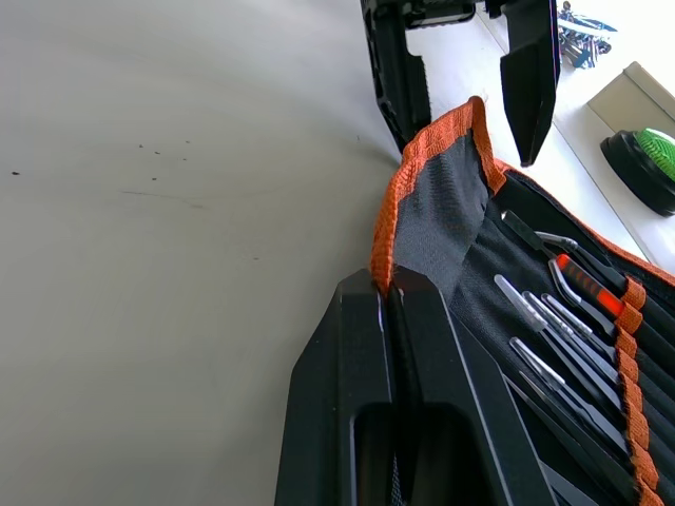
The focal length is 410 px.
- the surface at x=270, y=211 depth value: 14 centimetres
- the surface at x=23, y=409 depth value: 8 centimetres
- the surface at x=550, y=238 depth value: 19 centimetres
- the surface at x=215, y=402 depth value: 10 centimetres
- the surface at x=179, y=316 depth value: 11 centimetres
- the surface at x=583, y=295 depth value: 18 centimetres
